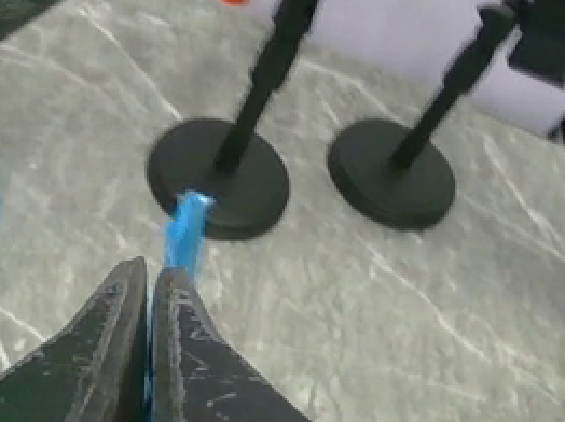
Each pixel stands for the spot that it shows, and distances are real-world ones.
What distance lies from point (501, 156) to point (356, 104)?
141mm

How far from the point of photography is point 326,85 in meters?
0.76

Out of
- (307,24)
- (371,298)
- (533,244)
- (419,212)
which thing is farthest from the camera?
(533,244)

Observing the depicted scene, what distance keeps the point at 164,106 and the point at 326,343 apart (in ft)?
0.74

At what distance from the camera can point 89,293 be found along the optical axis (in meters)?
0.54

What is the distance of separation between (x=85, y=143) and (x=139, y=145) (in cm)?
4.1

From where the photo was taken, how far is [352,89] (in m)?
0.76

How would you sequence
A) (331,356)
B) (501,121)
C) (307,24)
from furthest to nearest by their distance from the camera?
(501,121) > (331,356) > (307,24)

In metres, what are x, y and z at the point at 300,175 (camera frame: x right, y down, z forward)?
(0.013, -0.029, 0.674)

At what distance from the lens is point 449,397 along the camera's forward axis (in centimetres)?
59.6

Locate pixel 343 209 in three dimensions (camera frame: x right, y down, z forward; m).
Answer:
(0.046, -0.001, 0.667)

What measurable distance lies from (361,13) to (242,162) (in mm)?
243

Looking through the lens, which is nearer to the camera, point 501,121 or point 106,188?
point 106,188

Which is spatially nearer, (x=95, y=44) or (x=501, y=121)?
(x=95, y=44)

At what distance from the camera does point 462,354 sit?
623 mm

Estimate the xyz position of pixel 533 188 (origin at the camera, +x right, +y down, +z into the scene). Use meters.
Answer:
(0.218, -0.021, 0.769)

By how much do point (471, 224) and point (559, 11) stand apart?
0.22 metres

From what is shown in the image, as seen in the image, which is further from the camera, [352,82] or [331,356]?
[352,82]

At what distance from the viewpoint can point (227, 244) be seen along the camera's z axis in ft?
1.98

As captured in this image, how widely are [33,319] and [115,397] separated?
0.45m

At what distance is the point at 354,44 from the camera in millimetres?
823

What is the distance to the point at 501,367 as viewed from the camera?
2.063 ft

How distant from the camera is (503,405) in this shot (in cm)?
60.7
